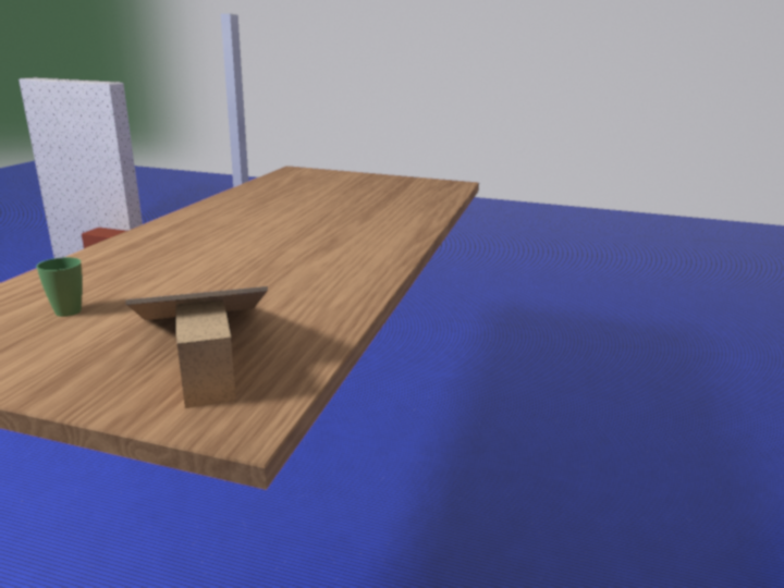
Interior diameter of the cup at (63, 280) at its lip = 2.1 inches
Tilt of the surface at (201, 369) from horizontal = 90°
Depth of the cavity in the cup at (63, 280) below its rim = 2.9 inches
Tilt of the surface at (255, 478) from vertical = 0°
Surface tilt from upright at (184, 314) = 90°
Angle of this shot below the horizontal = 23°
